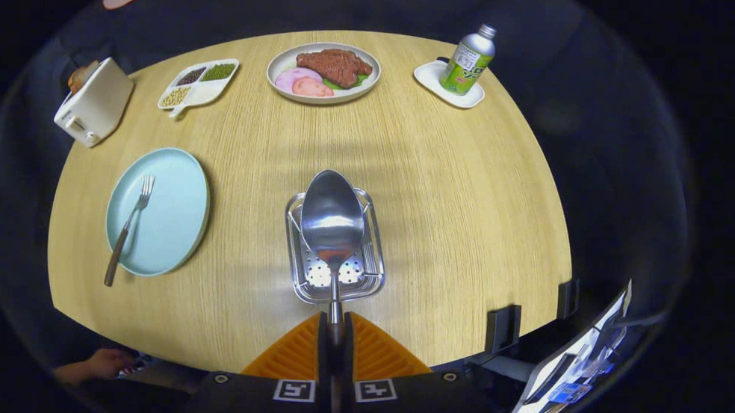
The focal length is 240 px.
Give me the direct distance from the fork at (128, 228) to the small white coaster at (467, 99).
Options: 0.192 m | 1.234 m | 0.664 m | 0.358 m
0.664 m
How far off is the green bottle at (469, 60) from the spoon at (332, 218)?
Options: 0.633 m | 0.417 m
0.417 m
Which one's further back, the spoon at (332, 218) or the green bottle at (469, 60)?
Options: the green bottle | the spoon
the green bottle
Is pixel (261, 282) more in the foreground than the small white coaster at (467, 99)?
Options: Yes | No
Yes
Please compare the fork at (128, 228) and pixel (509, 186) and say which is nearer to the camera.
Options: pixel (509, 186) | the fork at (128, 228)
the fork at (128, 228)
